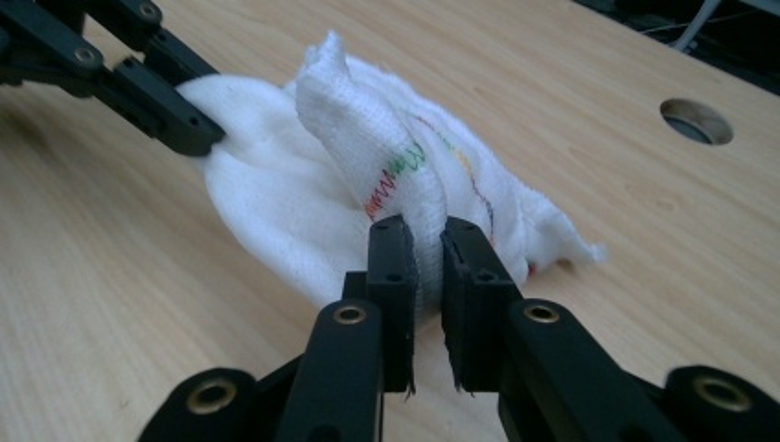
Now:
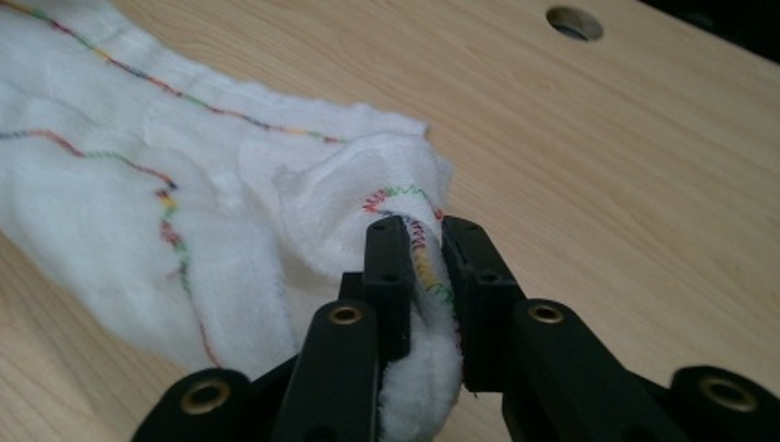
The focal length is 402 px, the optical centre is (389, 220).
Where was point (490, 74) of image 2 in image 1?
[597, 185]
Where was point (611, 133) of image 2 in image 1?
[758, 274]
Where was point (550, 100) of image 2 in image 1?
[673, 223]
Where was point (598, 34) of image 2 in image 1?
[726, 134]
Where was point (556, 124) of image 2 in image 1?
[683, 257]
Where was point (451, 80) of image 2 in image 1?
[551, 191]
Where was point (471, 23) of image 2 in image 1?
[572, 117]
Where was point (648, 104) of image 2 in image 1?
out of view
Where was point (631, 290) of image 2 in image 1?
out of view
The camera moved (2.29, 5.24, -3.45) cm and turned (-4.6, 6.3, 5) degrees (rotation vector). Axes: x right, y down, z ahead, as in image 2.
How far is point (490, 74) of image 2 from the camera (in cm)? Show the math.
In image 1: (597, 185)
Lens distortion: small
Without the rotation = (597, 185) rotated by (4.6, -6.3, -5) degrees = (541, 139)
Disparity in y = 139 − 74 = 65 px
Pixels from centre = 139 − 220 = -81 px
Depth = (focal length × move down − pixels from centre × move ahead) ÷ disparity = (402 × 5.24 − (-81) × (-3.45)) ÷ 65 = (2106.48 − 279.45) ÷ 65 = 1827.03 ÷ 65 = 28.1 cm
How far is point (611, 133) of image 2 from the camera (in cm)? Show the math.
In image 1: (758, 274)
Lens distortion: small
Without the rotation = (758, 274) rotated by (4.6, -6.3, -5) degrees = (684, 211)
Disparity in y = 211 − 133 = 78 px
Pixels from centre = 211 − 220 = -9 px
Depth = (focal length × move down − pixels from centre × move ahead) ÷ disparity = (402 × 5.24 − (-9) × (-3.45)) ÷ 78 = (2106.48 − 31.05) ÷ 78 = 2075.43 ÷ 78 = 26.6 cm
